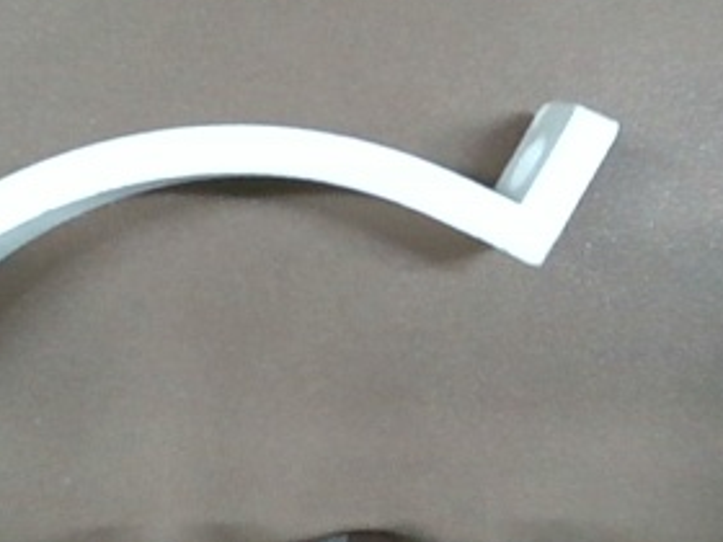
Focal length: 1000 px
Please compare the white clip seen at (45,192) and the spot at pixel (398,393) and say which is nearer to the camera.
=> white clip seen at (45,192)
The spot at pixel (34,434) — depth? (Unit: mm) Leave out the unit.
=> 168
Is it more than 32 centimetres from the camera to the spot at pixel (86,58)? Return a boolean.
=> false
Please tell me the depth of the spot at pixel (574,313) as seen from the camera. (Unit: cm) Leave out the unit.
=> 17.6
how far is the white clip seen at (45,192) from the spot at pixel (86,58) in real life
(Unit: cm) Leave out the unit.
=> 3.5
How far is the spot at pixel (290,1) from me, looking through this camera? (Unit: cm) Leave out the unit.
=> 17.1
